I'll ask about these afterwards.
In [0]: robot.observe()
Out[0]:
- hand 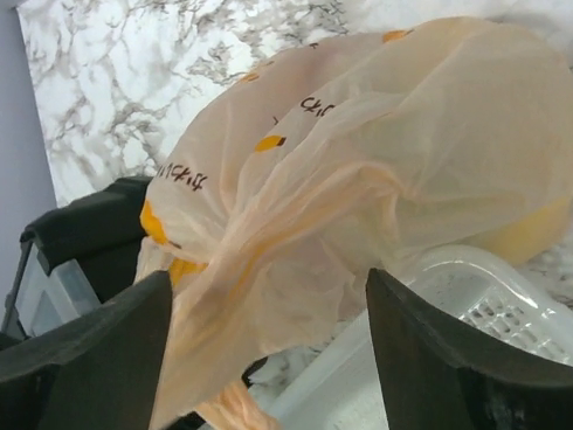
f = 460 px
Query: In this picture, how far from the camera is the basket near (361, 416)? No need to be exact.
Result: ~45 cm
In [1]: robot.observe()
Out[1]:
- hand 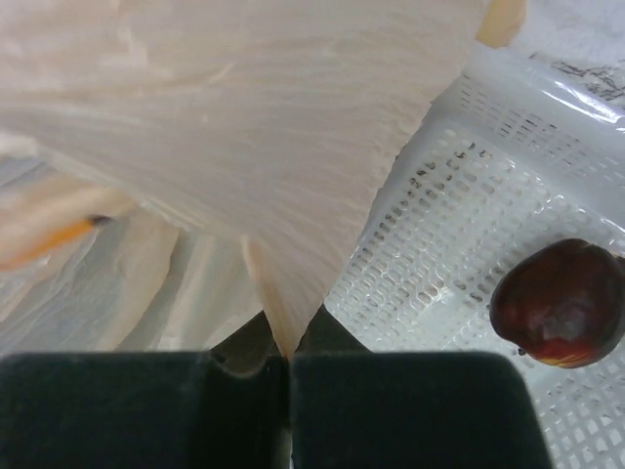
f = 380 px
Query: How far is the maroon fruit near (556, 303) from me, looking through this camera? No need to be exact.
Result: ~23 cm
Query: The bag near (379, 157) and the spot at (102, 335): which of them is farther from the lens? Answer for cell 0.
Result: the bag near (379, 157)
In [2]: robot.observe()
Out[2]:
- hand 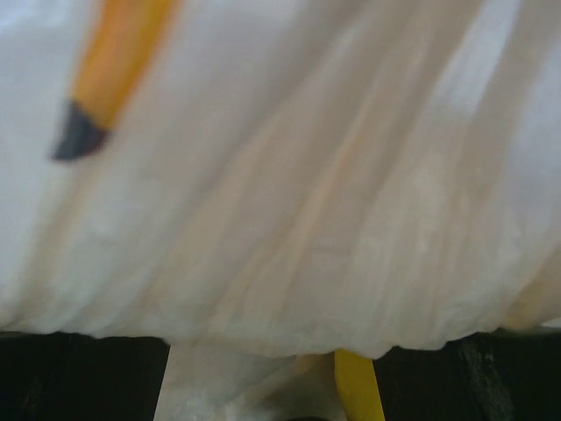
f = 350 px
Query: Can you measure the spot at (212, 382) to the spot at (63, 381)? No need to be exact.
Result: ~12 cm
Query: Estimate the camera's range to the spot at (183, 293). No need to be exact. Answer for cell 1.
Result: ~34 cm
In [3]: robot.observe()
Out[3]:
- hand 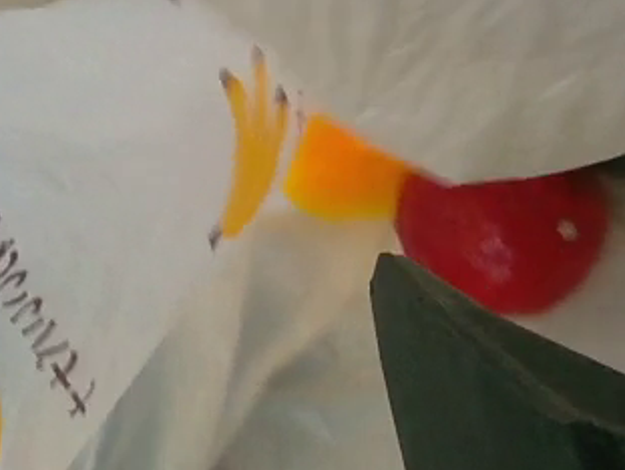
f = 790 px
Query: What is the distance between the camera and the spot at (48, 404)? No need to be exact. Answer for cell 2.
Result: ~6 cm
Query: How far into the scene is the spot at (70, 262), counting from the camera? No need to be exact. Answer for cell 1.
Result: ~30 cm
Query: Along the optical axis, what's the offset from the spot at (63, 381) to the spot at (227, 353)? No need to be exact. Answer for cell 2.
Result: ~11 cm
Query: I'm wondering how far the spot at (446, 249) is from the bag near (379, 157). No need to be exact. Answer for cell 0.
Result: ~10 cm
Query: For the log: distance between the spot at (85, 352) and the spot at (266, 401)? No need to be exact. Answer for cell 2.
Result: ~13 cm
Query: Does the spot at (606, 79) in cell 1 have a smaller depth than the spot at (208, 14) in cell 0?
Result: yes
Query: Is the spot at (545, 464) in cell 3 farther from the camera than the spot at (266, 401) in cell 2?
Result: no
